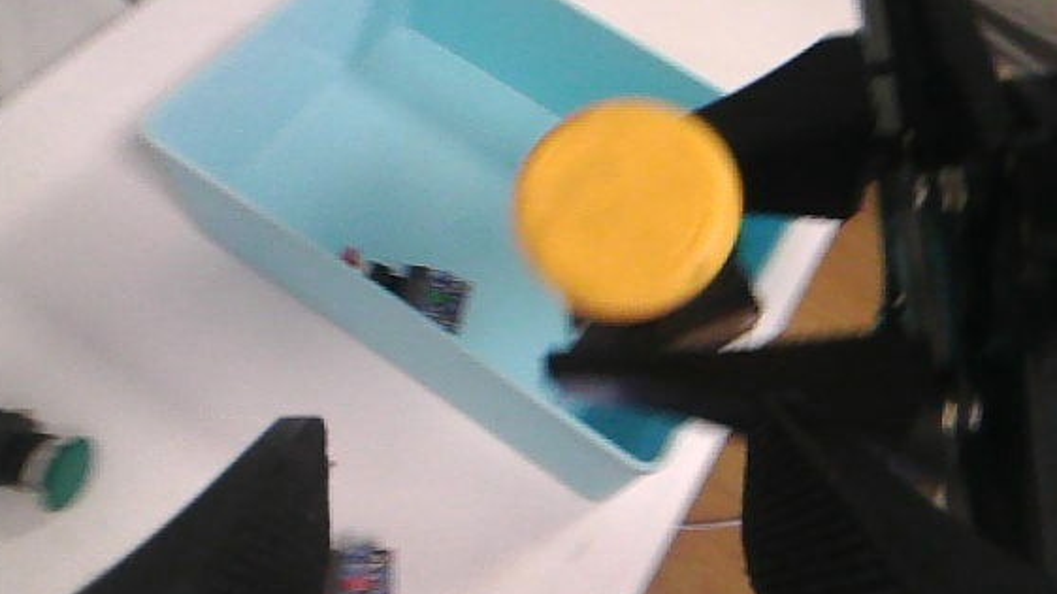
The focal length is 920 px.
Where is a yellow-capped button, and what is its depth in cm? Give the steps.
Position in the image: (628, 208)
Opposite edges: (539, 268), (724, 145)
Span in the image = sqrt((724 - 539)^2 + (268 - 145)^2) = 222 px
Physical span ≈ 3.7 cm
Depth = focal length * physical span / span in the image = 920 * 3.7 / 222 = 15.3 cm
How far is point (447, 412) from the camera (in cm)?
52.4
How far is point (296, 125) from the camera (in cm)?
58.8
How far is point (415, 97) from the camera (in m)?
0.614
